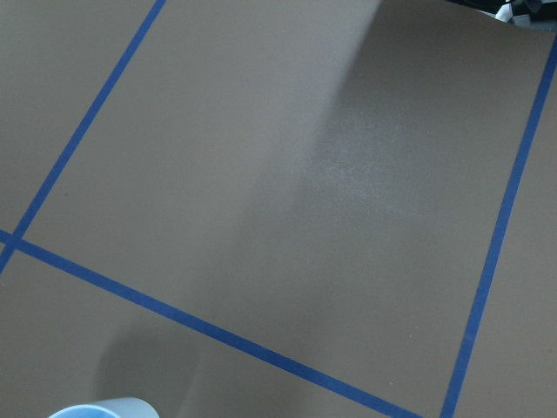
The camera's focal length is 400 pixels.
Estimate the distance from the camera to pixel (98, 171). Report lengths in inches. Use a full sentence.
Relative to the camera, pixel (98, 171) sits at a depth of 14.8 inches.

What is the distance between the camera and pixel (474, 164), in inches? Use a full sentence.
The z-distance from the camera to pixel (474, 164) is 14.9 inches.

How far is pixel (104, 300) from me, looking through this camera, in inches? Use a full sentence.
The depth at pixel (104, 300) is 13.6 inches.

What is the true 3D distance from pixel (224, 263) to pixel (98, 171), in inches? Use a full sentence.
As the crow flies, pixel (224, 263) to pixel (98, 171) is 5.8 inches.

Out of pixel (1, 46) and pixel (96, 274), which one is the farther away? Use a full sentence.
Of pixel (1, 46) and pixel (96, 274), the more remote from the camera is pixel (1, 46).

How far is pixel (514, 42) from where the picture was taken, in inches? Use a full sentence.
The estimated depth of pixel (514, 42) from the camera is 16.2 inches.

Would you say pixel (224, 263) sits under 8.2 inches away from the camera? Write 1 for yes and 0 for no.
0

